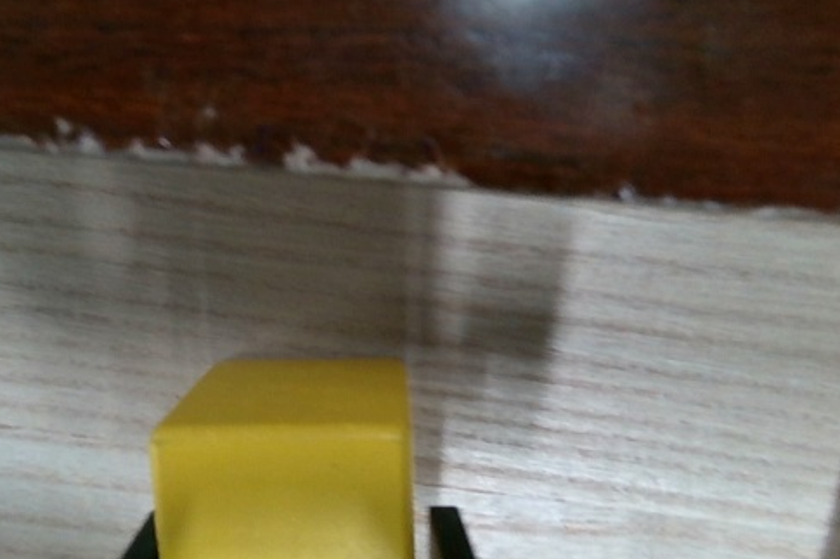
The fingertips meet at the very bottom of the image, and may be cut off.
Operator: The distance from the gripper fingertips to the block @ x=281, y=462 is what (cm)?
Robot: 4.7 centimeters
